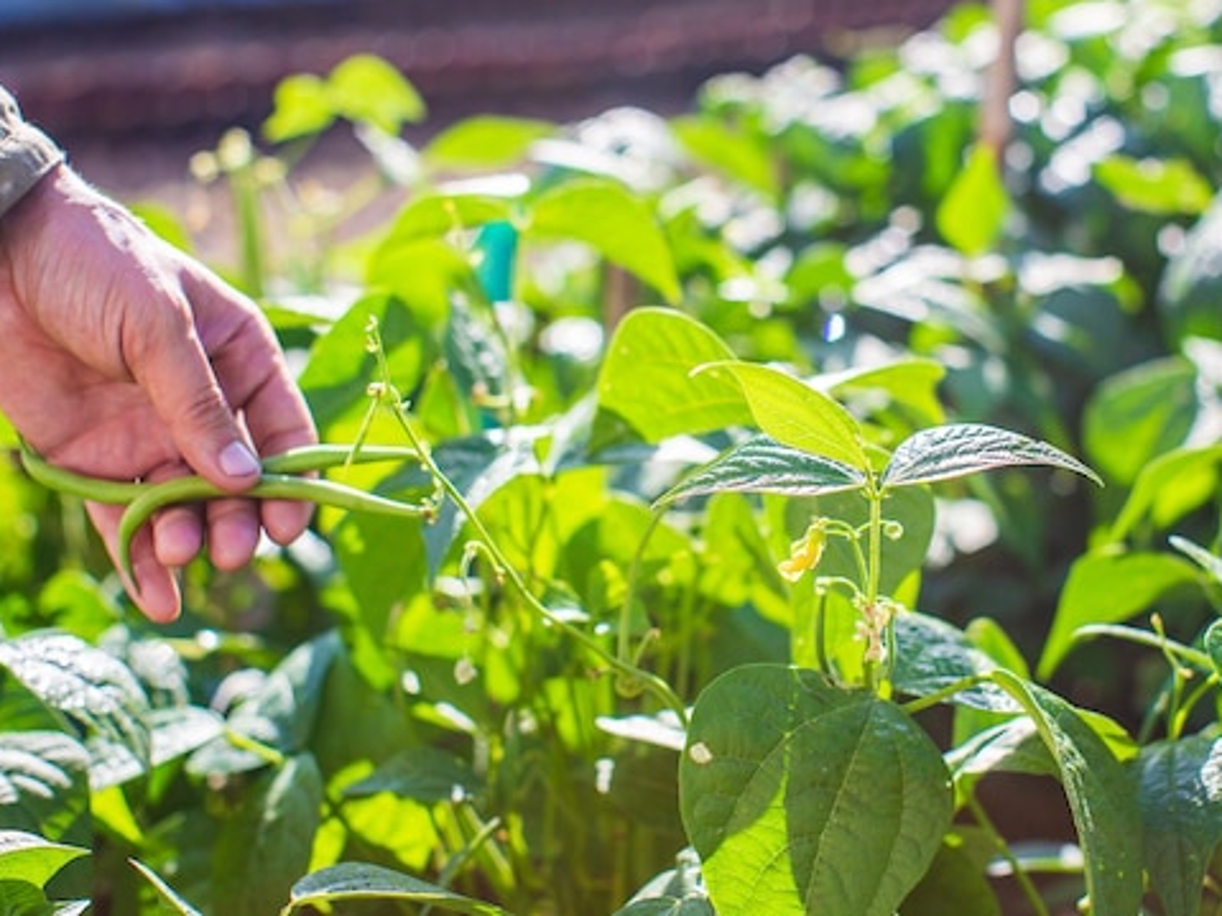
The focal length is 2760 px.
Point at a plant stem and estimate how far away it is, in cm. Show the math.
Pixel: (496, 552)
Edges: (368, 327), (684, 725)
Apparent size = √((684 - 368)² + (725 - 327)²) = 508 px
Actual size ≈ 16.5 cm
Distance from the camera = focal length · actual size / apparent size = 2760 · 16.5 / 508 = 89.6 cm
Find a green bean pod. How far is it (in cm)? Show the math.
Pixel: (205, 491)
Edges: (36, 480), (419, 460)
Apparent size = √((419 - 36)² + (480 - 460)²) = 384 px
Actual size ≈ 12.5 cm
Distance from the camera = focal length · actual size / apparent size = 2760 · 12.5 / 384 = 89.8 cm
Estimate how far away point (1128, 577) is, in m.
1.015
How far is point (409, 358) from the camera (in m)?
1.036
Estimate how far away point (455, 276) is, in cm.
106.1
